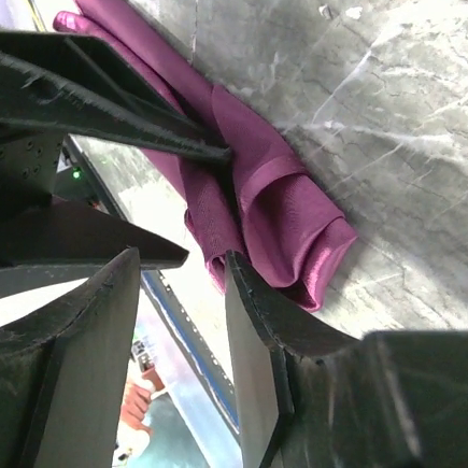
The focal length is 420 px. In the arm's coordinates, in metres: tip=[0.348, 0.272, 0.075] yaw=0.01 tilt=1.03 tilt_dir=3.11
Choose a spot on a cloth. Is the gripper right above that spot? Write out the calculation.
Cloth: at (296, 237)
Going straight down, the gripper lands at: (273, 214)
Error right in the image: about 0.013 m
Error up in the image: about -0.001 m
Image right, in the arm's axes = (cos(yaw), sin(yaw)) = (cos(0.01), sin(0.01)) = (1.000, 0.010)
Image up, in the arm's axes = (-sin(yaw), cos(yaw)) = (-0.010, 1.000)
Move = error right * image right + error up * image up = 0.013 * (1.000, 0.010) + (-0.001) * (-0.010, 1.000) = (0.013, -0.001) m
Goal = tip + move = (0.348, 0.272) + (0.013, -0.001) = (0.361, 0.271) m
Length of the move = sqrt(0.013^2 + (-0.001)^2) = 0.013 m
Lined up (within 0.02 m)? 0.013 < 0.02, so yes
